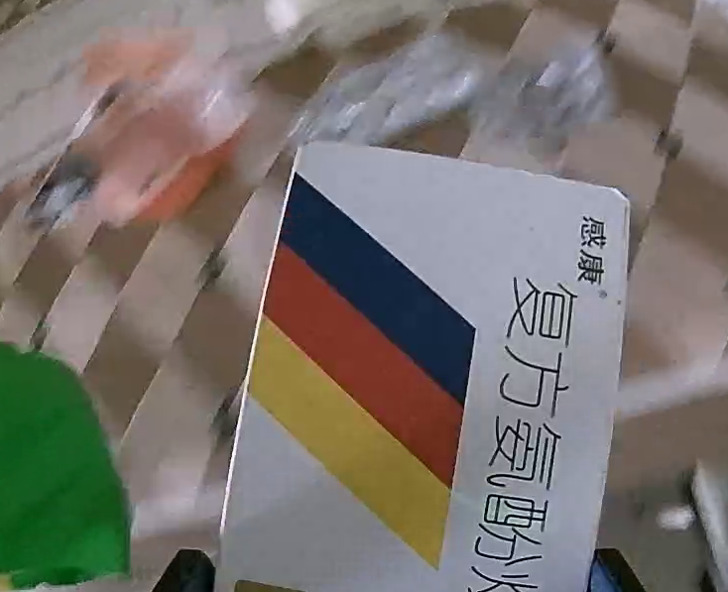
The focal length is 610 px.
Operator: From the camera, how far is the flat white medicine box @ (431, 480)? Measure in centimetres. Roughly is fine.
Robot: roughly 10 centimetres
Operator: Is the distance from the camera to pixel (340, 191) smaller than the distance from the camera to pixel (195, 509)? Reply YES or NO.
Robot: YES
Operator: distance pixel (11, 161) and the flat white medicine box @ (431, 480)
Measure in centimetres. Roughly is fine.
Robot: roughly 43 centimetres
